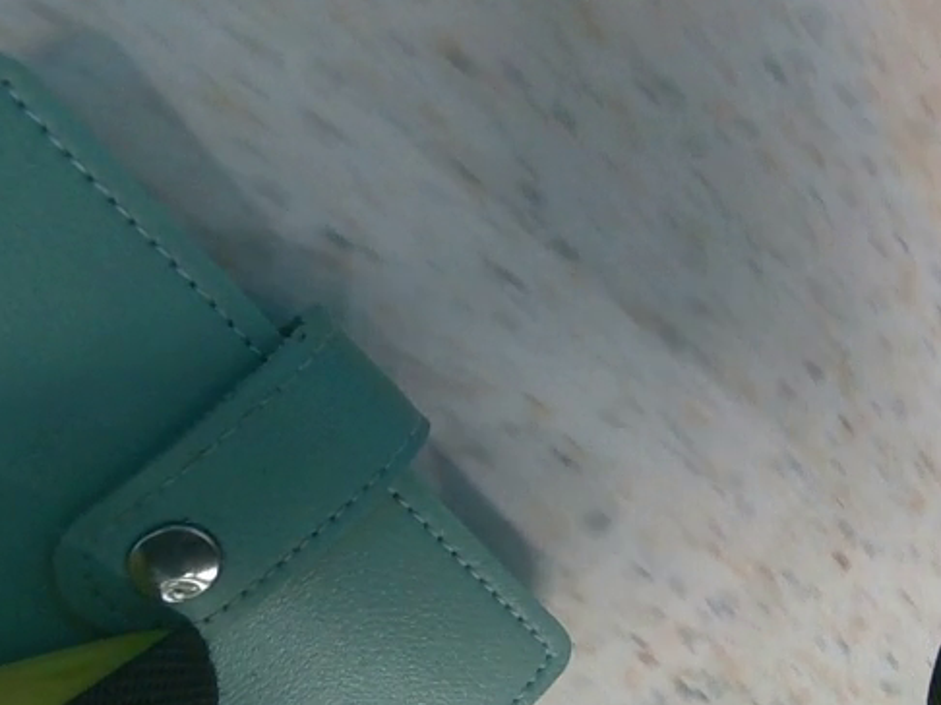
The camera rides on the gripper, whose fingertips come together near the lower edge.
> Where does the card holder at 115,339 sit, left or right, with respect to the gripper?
Left
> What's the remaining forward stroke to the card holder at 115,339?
1.4 cm
